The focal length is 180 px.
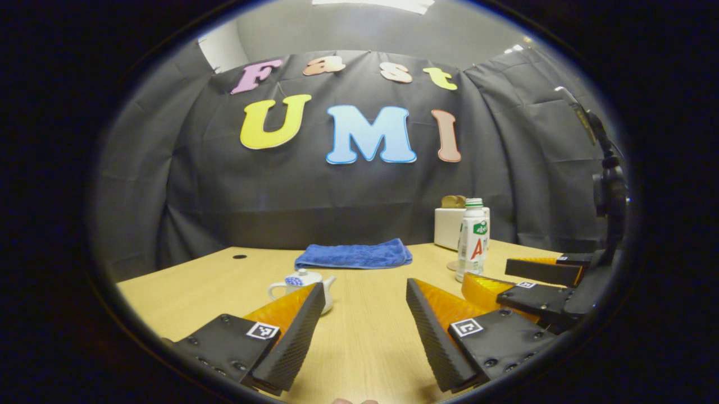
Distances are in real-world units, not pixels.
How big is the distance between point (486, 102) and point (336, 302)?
1318 mm

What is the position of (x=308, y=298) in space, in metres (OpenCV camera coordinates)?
(-0.038, 0.075, 0.109)

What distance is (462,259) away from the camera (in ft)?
1.068

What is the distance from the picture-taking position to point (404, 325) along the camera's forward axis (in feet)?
0.702

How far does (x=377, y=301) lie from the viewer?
30.2cm

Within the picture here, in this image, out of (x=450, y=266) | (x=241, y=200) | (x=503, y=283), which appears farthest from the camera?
(x=241, y=200)

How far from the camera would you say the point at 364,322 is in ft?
0.754

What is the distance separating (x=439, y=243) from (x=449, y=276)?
303 millimetres

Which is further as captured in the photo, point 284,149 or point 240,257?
point 284,149

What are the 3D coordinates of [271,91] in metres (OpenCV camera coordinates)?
(-0.487, -0.710, 0.688)

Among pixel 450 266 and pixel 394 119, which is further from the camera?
pixel 394 119

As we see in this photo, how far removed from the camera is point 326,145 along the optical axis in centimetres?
69.5

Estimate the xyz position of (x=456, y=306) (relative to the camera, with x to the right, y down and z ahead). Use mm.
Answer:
(59, 70, 83)

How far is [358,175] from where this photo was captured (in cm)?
70.2

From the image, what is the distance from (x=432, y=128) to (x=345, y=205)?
589 mm

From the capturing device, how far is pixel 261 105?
0.674 m

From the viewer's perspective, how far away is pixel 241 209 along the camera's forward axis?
66.2 cm

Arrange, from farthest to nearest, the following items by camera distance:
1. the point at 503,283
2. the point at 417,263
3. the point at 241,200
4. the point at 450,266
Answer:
the point at 241,200
the point at 417,263
the point at 450,266
the point at 503,283

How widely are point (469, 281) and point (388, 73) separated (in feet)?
3.661

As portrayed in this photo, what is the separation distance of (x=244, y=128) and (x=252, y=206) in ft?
1.483

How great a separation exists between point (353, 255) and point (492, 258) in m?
0.448

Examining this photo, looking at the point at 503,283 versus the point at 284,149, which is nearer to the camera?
the point at 503,283

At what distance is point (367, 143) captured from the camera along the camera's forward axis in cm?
70.7
